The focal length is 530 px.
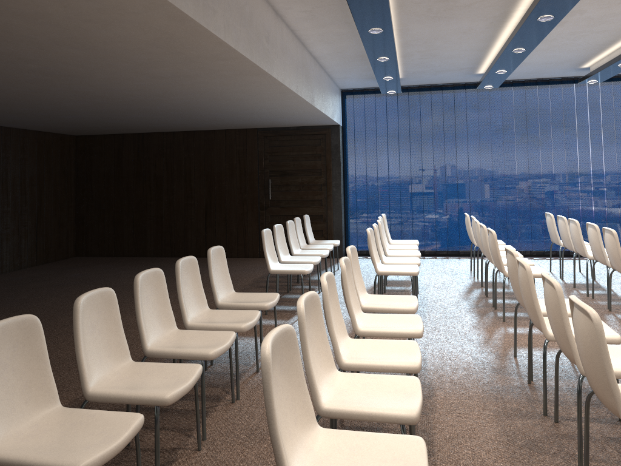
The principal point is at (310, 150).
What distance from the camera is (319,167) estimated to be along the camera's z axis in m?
9.92

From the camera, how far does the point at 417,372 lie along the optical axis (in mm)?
2764

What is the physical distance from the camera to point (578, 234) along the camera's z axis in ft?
21.1

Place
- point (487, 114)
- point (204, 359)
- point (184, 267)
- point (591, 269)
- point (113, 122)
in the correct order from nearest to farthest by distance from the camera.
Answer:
point (204, 359) < point (184, 267) < point (591, 269) < point (113, 122) < point (487, 114)

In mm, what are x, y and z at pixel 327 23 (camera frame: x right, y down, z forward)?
(189, -1396, 5824)

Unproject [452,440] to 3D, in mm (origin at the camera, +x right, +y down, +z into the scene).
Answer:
(776, 1589, 2914)

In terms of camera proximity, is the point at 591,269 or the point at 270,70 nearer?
the point at 270,70

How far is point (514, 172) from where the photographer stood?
373 inches

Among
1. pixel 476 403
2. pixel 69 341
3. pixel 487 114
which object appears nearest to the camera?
pixel 476 403

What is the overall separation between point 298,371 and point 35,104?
5.88 metres

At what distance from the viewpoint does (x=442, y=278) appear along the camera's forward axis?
7622 mm

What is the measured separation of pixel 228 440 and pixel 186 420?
0.39 m

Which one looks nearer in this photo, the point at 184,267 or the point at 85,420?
the point at 85,420

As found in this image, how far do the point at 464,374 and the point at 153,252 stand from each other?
7791mm

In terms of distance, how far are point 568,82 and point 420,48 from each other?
3846 millimetres

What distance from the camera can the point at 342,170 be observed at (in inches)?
398

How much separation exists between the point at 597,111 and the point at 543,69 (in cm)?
152

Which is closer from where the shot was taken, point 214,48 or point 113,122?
point 214,48

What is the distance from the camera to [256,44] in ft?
15.3

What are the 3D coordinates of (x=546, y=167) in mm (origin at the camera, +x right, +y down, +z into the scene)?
(4158, 287, 9356)

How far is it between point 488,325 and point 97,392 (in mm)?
3845

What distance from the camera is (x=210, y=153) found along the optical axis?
406 inches

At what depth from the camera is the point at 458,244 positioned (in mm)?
9593
